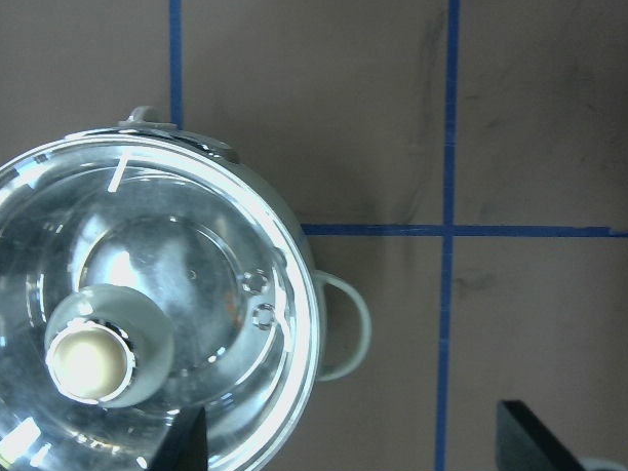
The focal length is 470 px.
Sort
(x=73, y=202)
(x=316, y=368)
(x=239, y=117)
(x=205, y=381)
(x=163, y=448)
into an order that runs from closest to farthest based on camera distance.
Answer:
(x=163, y=448), (x=316, y=368), (x=73, y=202), (x=205, y=381), (x=239, y=117)

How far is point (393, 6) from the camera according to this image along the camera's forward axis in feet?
1.350

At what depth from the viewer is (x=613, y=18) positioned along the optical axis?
16.54 inches

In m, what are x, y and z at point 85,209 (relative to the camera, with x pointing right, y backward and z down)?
(-0.160, -0.333, -0.018)

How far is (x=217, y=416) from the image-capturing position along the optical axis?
0.337 meters

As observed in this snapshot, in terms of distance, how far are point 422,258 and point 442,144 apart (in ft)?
0.343

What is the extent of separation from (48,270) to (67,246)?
2.1 centimetres

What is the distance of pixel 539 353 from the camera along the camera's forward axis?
1.471 feet

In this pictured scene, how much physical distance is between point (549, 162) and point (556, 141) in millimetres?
20

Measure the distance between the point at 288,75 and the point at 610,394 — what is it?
0.428m

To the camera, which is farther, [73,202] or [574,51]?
[574,51]

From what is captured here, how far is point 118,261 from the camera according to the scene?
0.352 m

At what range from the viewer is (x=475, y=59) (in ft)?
1.374

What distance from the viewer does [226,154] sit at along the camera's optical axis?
32.7 cm

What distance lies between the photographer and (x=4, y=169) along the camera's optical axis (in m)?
0.284

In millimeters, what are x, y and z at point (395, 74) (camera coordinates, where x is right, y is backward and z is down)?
(72, -417, -142)

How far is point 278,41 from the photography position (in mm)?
411

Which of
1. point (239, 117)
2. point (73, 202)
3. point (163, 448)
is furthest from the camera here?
point (239, 117)

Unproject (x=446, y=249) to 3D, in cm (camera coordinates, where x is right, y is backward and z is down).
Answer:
(12.2, -43.5, 1.3)

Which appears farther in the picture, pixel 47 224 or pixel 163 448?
pixel 47 224

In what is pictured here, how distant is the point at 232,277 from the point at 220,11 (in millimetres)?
231

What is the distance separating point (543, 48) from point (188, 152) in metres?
0.332

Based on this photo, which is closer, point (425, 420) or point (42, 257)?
point (42, 257)
